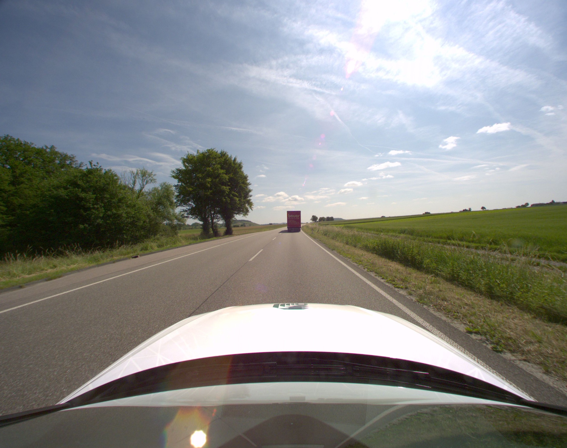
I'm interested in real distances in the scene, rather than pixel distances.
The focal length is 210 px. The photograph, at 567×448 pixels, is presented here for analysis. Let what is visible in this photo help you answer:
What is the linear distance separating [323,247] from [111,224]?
25856mm

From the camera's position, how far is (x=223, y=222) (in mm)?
39869

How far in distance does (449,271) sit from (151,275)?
8906mm

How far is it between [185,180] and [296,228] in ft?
72.7

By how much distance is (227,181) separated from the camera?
97.6 feet

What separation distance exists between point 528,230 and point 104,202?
37.9m

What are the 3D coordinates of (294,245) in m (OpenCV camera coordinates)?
(0.53, 1.60, 14.96)

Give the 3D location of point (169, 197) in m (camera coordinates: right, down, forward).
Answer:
(-21.01, -4.44, 37.66)

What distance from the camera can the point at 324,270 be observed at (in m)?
7.01

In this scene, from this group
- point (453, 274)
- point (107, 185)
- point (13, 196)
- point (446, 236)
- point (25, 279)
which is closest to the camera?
point (453, 274)

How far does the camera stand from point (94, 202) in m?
23.5

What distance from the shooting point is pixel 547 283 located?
4245 mm

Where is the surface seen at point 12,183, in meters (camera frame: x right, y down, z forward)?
(-41.61, -5.88, 32.09)

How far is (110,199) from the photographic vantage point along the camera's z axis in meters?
27.0

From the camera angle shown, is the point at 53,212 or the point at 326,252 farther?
the point at 53,212

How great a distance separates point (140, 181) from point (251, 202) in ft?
63.0

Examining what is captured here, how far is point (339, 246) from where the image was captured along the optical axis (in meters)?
13.8

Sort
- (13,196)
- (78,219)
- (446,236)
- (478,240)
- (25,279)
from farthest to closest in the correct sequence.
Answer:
(13,196) → (78,219) → (446,236) → (478,240) → (25,279)

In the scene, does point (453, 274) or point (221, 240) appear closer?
point (453, 274)

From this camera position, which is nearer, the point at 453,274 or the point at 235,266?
the point at 453,274

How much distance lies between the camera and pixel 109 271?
7.94m

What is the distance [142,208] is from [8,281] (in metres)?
24.9

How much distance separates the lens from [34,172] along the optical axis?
35.3 metres
